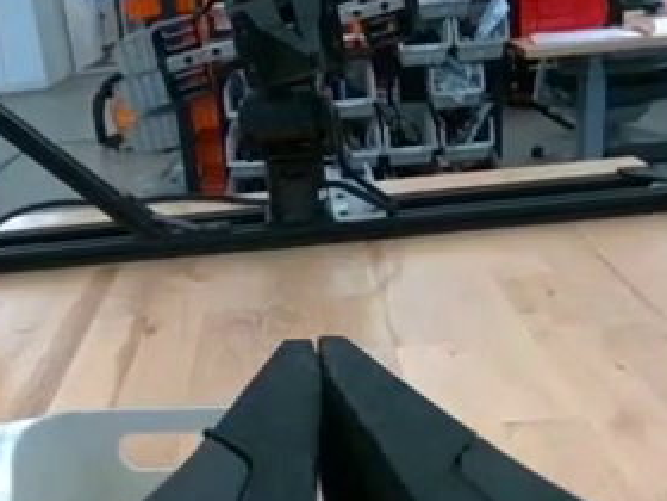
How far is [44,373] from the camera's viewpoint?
0.536 meters

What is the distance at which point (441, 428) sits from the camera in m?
0.077

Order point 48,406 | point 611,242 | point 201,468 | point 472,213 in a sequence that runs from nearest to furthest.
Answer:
point 201,468 < point 48,406 < point 611,242 < point 472,213

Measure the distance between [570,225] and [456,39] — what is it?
1628mm

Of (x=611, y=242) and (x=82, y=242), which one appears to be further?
(x=82, y=242)

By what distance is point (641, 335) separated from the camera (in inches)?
21.22

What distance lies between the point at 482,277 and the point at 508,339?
0.106 metres

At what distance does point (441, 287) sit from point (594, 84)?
7.455 feet

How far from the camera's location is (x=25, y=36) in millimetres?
4872

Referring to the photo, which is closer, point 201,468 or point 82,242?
point 201,468

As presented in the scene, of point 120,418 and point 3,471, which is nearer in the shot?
point 120,418

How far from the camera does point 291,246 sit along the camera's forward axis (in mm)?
734

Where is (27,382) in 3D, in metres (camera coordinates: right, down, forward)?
(-0.216, 0.093, 0.522)

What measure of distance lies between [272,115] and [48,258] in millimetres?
259

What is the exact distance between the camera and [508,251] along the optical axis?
2.249 feet

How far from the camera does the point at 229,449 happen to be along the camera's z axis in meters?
0.070

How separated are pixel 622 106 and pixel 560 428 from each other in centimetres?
307.7

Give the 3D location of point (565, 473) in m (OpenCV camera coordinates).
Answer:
(0.116, 0.113, 0.410)

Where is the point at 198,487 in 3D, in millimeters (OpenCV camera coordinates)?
(-11, 19, 62)

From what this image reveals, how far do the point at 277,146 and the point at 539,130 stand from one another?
302.6 centimetres

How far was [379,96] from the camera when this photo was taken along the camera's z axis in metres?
2.390

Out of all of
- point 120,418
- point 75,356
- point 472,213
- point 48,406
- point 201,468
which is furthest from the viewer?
point 472,213

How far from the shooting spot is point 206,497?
0.061 meters
